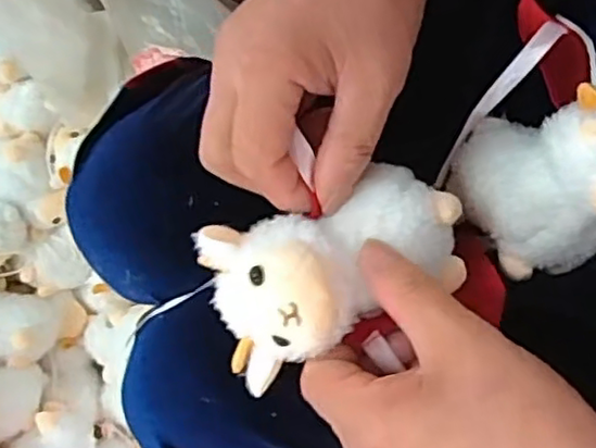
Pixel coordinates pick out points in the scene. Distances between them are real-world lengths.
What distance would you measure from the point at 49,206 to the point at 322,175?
19.12 inches

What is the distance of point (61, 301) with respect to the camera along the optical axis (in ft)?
2.37

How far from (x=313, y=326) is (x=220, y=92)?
101 millimetres

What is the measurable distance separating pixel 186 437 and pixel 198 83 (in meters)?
0.18

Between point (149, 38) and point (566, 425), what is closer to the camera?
point (566, 425)

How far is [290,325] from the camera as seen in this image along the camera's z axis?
268 millimetres

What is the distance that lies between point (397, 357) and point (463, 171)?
0.358 feet

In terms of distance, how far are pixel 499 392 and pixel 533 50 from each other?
17.9 centimetres

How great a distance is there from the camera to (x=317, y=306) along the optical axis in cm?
26.7

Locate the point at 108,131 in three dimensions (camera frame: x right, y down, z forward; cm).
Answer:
(-9.6, -4.7, 36.3)

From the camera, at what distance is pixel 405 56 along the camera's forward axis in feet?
0.93

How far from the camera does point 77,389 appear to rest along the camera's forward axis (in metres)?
0.72

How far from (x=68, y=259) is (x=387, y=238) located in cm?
49.7

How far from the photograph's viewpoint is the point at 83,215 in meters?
0.35

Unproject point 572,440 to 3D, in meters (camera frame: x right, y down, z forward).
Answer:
(0.092, 0.073, 0.231)

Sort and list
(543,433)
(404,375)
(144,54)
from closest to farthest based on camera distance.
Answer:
(543,433) → (404,375) → (144,54)

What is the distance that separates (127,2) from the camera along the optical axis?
2.014 feet

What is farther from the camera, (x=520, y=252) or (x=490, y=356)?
(x=520, y=252)

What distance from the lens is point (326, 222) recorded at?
0.970ft

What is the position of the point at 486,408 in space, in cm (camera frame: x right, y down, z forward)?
(6.6, 6.4, 24.2)

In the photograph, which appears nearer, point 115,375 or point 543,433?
point 543,433

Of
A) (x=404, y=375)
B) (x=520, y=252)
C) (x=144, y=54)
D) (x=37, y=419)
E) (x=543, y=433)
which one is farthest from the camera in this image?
(x=37, y=419)

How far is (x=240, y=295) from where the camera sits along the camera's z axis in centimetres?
28.4
